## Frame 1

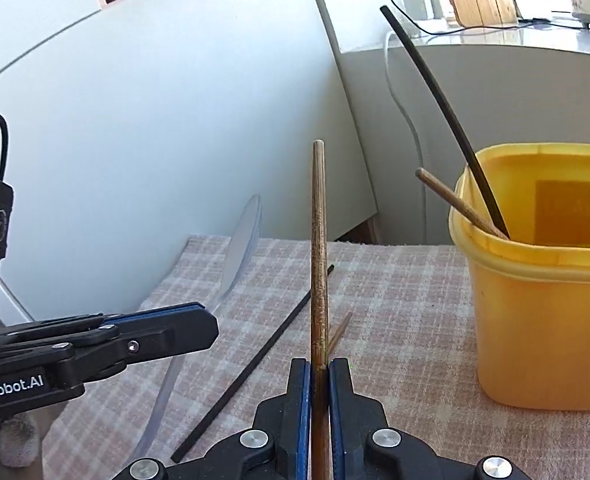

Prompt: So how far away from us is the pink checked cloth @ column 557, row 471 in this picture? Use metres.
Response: 0.133 m.

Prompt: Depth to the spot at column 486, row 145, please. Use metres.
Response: Approximately 0.375 m.

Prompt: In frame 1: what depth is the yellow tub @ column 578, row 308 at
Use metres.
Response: Roughly 0.112 m from the viewpoint.

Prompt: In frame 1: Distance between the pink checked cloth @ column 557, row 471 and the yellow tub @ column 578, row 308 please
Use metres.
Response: It's about 0.115 m.

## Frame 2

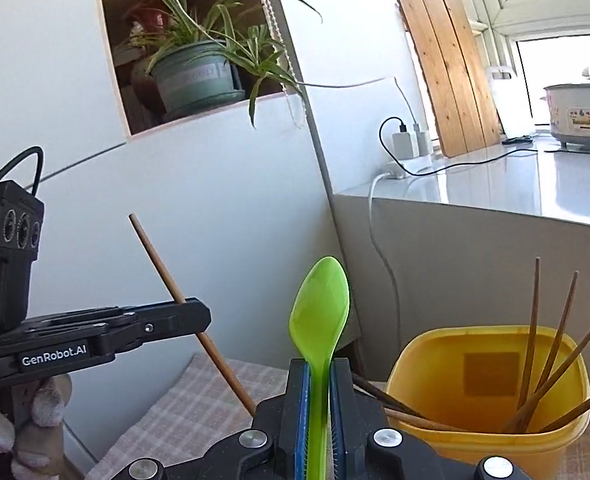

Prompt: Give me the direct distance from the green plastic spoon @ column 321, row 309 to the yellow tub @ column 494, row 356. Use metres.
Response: About 0.208 m apart.

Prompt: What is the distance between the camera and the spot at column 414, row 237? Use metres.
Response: Roughly 0.494 m.

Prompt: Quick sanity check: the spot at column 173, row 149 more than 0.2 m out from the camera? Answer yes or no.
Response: yes

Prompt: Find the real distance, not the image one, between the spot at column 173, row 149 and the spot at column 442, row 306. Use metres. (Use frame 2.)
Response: approx 0.464 m

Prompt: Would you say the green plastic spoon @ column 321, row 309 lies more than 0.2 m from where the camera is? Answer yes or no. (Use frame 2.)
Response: no

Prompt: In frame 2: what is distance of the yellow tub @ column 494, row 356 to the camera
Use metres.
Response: Approximately 0.245 m.

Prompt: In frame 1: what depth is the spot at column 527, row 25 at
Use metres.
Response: It's about 0.546 m away.

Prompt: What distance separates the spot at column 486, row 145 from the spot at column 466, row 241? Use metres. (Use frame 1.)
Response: Estimated: 0.306 m.

